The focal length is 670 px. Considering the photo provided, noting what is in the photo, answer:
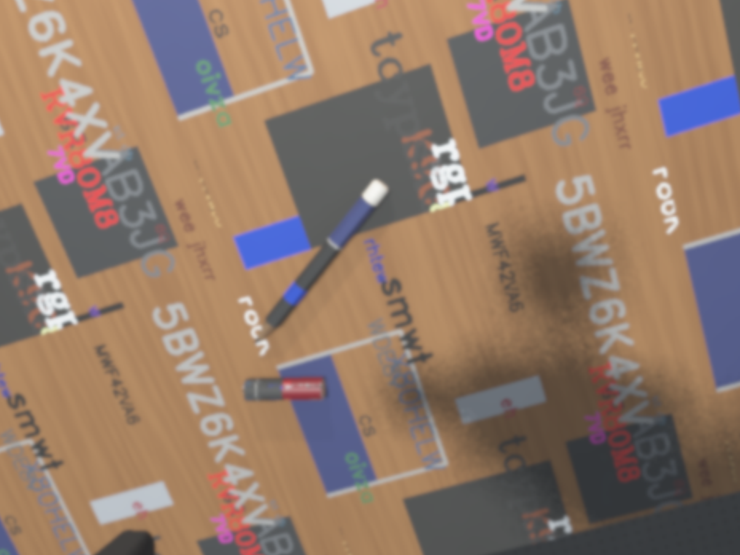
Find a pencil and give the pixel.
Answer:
(322, 257)

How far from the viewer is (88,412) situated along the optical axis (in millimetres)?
457

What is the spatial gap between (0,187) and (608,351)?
0.389m

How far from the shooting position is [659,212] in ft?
1.290

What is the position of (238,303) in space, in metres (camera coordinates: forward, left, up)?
(0.429, 0.083, -0.017)

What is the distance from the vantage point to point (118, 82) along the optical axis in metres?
0.398

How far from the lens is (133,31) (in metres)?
0.390

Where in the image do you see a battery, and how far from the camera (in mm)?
[284, 389], 427 mm

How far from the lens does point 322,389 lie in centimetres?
42.9

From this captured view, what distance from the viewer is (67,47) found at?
39.5 cm

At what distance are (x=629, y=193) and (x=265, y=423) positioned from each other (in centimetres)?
27.2

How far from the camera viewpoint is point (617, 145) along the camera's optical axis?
385 millimetres

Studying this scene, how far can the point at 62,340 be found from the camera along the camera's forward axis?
44.5 centimetres

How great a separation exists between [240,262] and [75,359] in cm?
13.0

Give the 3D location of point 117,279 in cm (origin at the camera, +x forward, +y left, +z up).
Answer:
(43.1, 15.9, -0.1)
